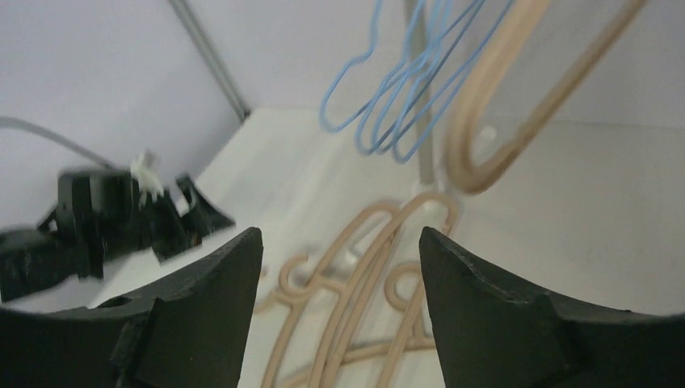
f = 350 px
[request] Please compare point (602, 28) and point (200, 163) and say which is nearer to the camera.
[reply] point (602, 28)
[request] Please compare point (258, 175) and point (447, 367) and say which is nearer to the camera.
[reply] point (447, 367)
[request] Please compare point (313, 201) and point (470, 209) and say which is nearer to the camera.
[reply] point (470, 209)
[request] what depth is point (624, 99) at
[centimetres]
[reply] roughly 56.7 centimeters
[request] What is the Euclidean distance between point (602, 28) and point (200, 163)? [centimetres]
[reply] roughly 89.8 centimeters
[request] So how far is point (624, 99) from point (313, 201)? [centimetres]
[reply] roughly 56.1 centimeters
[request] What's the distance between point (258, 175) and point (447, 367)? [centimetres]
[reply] roughly 71.1 centimeters
